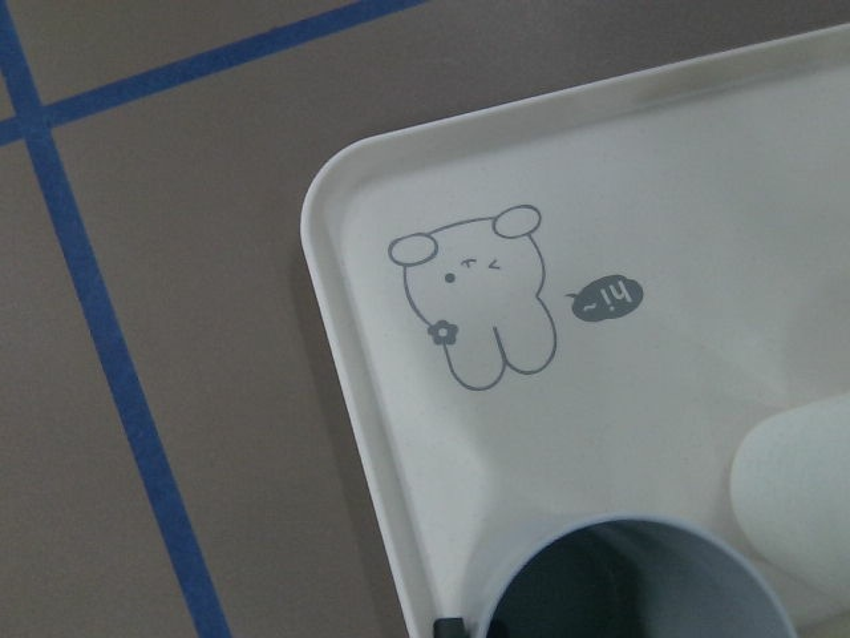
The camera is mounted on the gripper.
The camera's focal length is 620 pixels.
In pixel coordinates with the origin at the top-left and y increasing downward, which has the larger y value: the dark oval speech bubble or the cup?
The cup
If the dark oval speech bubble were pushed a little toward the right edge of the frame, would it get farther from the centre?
Yes
